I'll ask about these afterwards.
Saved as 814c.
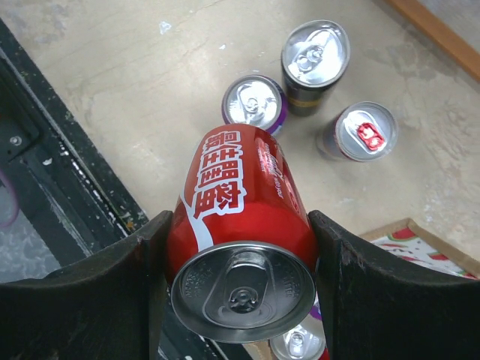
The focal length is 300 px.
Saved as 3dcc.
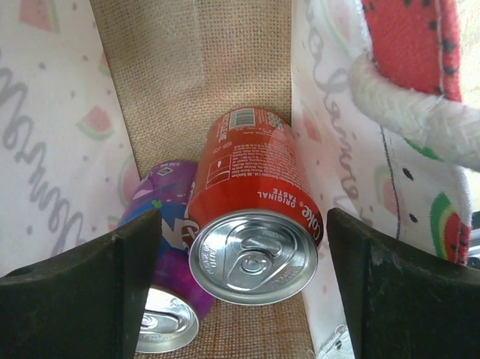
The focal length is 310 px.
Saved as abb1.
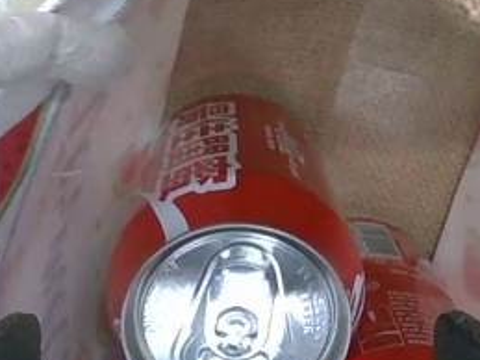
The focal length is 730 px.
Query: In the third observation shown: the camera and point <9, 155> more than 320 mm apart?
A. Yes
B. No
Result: B
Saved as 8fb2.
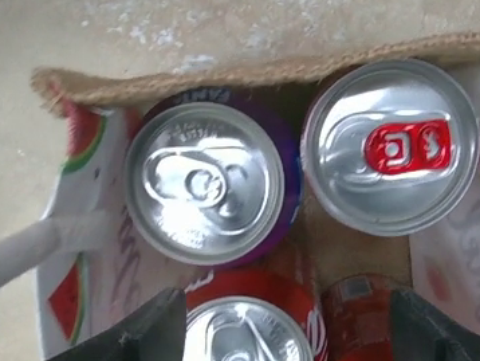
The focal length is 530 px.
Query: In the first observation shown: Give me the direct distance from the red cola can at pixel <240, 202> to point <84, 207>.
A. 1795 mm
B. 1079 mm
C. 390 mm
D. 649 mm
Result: C
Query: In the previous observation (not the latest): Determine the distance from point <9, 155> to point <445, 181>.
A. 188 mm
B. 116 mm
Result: A
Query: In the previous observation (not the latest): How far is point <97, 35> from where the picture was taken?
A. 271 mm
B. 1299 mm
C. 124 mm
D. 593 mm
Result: C
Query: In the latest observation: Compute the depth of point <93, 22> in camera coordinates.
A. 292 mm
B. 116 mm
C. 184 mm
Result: A
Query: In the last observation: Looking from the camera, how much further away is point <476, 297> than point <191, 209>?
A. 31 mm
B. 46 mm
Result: A
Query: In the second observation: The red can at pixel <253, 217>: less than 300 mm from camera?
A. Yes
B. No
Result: A
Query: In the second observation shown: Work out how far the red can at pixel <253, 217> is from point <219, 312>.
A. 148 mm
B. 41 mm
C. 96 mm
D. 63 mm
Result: C
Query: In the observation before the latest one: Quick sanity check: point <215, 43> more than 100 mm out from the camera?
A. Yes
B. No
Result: A
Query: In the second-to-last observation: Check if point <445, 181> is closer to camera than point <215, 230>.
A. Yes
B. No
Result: B
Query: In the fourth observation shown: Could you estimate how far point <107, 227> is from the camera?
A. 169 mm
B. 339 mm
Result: A
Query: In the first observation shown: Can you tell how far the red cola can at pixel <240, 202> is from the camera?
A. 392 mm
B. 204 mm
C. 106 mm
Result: C
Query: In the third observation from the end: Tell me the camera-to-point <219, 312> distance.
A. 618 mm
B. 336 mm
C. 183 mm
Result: C
